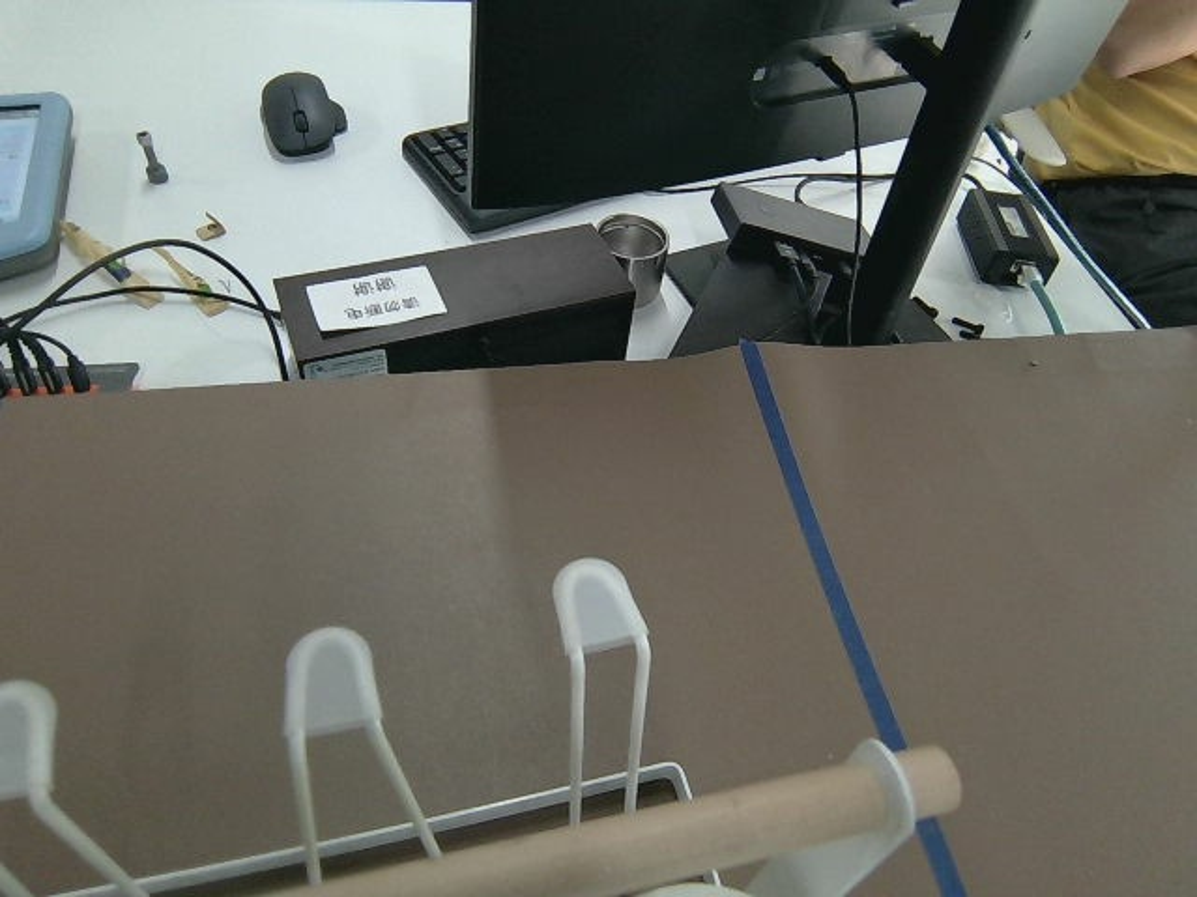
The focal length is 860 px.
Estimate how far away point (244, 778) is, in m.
0.330
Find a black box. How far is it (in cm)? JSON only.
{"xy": [543, 298], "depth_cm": 57.7}
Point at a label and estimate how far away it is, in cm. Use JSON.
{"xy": [384, 298], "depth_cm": 56.2}
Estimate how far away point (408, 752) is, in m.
0.343
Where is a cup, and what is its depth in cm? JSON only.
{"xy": [638, 242], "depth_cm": 67.4}
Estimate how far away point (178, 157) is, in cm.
75.1
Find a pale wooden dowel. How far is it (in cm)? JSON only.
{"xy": [659, 845], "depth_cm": 18.9}
